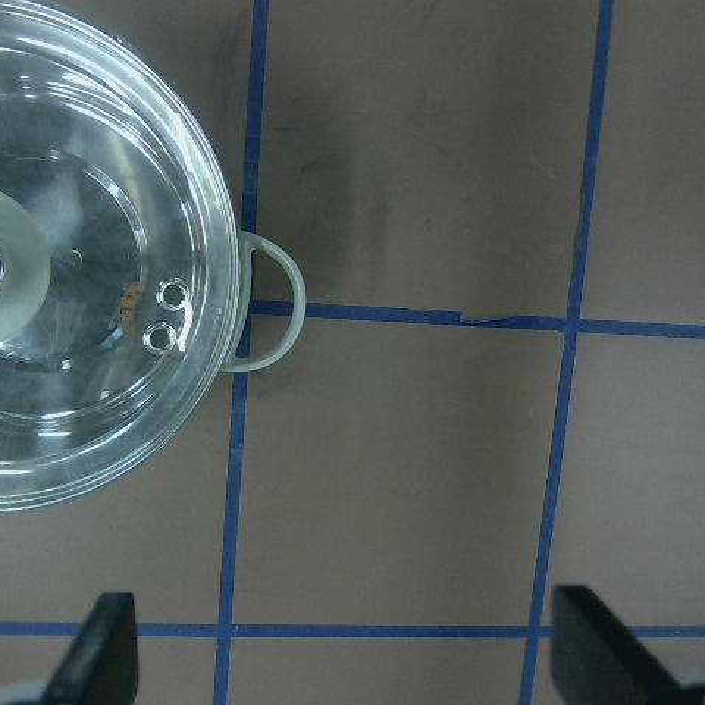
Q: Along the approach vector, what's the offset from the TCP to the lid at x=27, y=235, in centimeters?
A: ~13.4 centimeters
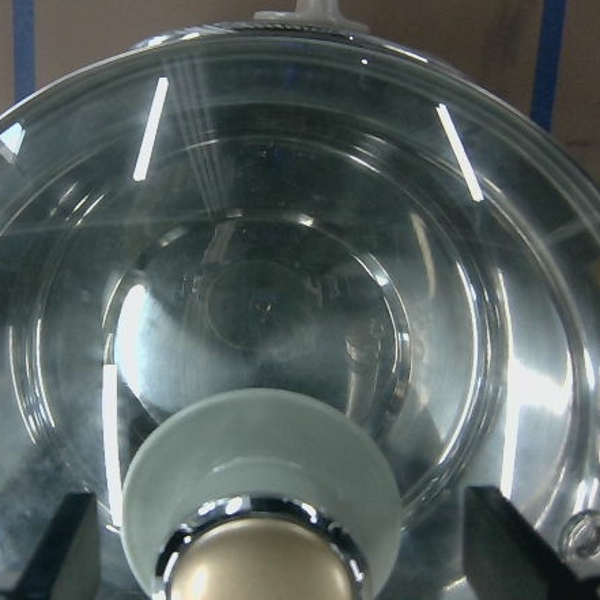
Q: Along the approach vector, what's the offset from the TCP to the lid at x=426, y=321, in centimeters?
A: ~7.7 centimeters
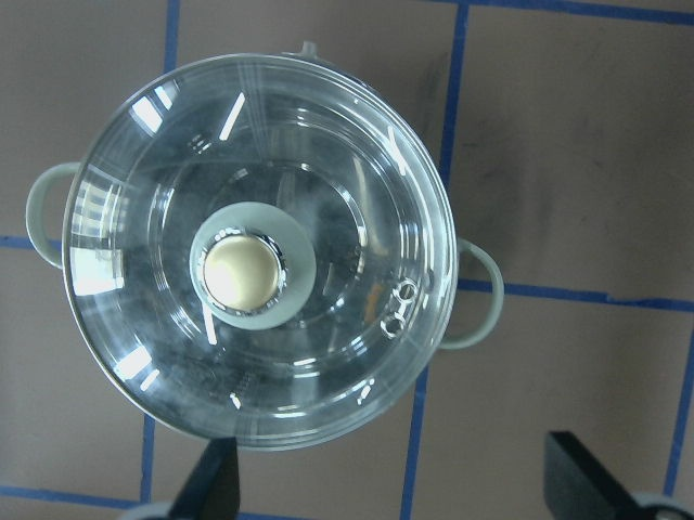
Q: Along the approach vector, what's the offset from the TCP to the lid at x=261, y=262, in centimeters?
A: ~9.0 centimeters
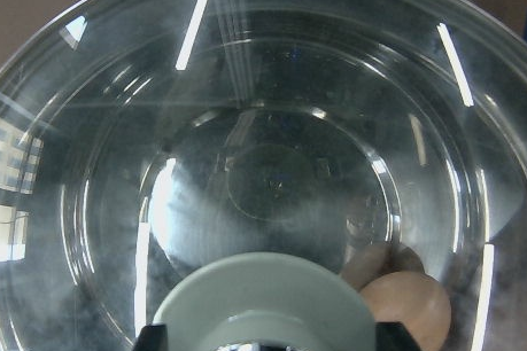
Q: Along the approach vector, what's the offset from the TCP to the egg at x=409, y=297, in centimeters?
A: ~7.7 centimeters
